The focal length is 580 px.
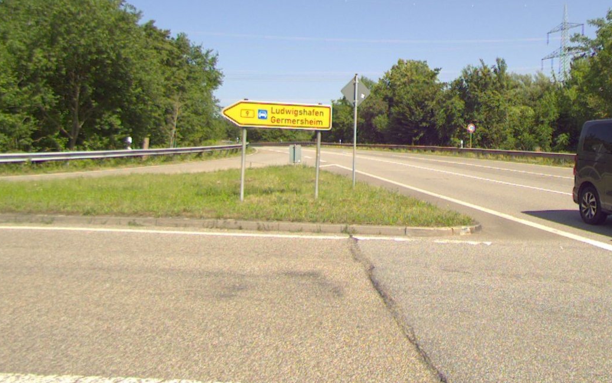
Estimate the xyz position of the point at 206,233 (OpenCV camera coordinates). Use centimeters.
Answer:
(-137, 56, 877)

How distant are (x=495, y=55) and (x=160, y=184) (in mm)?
47475

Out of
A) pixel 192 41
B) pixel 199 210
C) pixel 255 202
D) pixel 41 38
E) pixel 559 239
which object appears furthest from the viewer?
pixel 192 41

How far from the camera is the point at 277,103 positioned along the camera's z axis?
12.3m

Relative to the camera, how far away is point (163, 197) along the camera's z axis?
11.6m

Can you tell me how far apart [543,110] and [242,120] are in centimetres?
3563

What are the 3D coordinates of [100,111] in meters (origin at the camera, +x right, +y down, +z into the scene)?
(-10.84, -4.24, 33.38)

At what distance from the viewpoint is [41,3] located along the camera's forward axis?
110 ft

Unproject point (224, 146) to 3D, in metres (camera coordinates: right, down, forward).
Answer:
(-5.66, -3.14, 43.05)

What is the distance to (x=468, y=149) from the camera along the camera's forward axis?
44.6 metres

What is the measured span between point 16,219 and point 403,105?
2347 inches

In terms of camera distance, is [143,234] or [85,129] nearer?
[143,234]

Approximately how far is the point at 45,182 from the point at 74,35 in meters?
18.6

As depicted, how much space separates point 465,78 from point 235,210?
47667 millimetres

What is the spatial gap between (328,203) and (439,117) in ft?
155

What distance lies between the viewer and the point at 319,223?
9.32 m

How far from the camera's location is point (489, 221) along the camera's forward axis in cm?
991

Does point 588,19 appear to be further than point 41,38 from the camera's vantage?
Yes

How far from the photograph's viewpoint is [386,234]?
8.61 meters

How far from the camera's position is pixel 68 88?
3389 centimetres

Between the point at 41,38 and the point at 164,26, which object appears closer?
the point at 41,38

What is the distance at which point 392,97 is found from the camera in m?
72.0

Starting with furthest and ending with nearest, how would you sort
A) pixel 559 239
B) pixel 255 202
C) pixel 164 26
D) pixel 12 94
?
pixel 164 26, pixel 12 94, pixel 255 202, pixel 559 239
